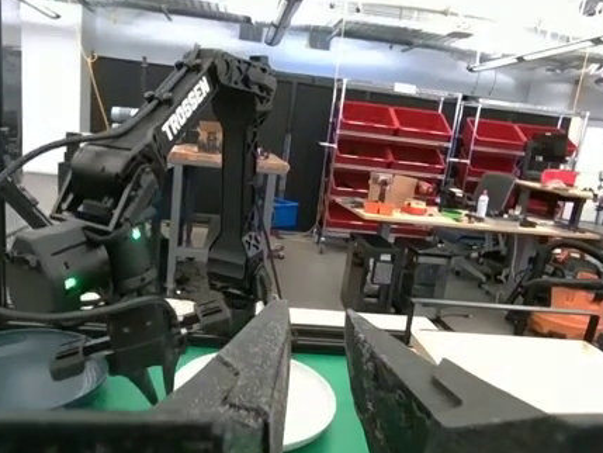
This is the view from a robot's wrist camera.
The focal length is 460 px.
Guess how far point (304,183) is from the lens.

384 cm

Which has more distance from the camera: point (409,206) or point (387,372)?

point (409,206)

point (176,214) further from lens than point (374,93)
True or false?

false

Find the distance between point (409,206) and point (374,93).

135 cm

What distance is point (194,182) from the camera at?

274 cm

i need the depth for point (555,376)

40 cm

